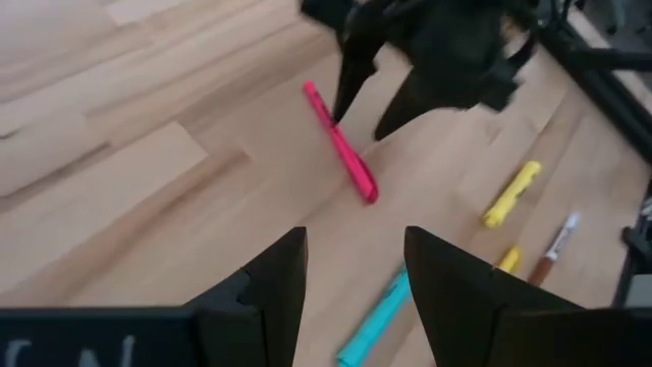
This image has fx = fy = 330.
Is the yellow marker located at (505, 203) less than 30 inches away from the gripper tips or not? (Y/N) Y
